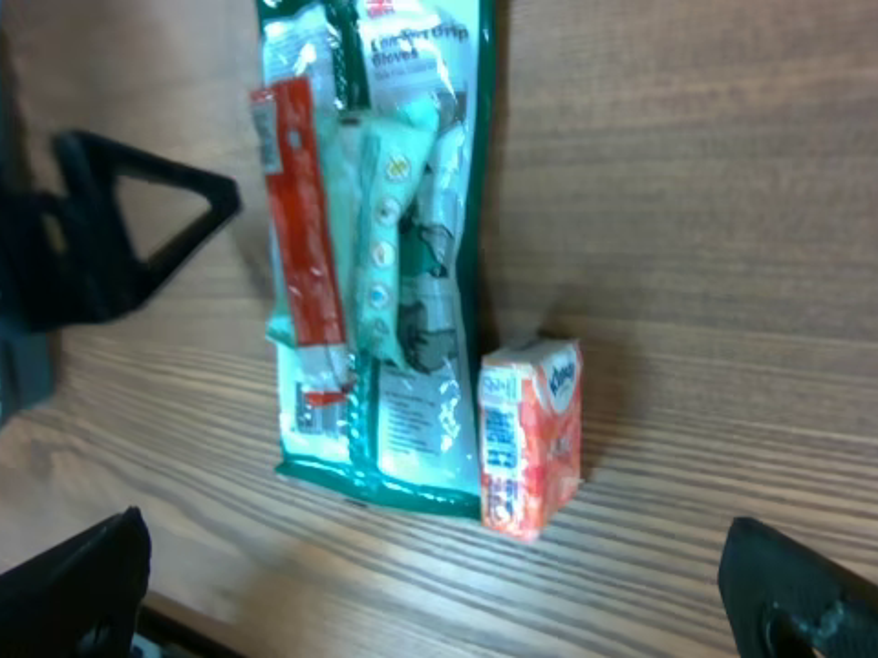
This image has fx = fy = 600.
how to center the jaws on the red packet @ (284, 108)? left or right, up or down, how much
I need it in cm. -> 6.9cm to the left; 5.1cm up
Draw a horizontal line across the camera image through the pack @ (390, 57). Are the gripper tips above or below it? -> Below
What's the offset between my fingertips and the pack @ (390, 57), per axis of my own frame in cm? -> 2.2cm to the left; 7.2cm up; 22.5cm forward
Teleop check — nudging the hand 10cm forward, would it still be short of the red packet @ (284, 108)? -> Yes
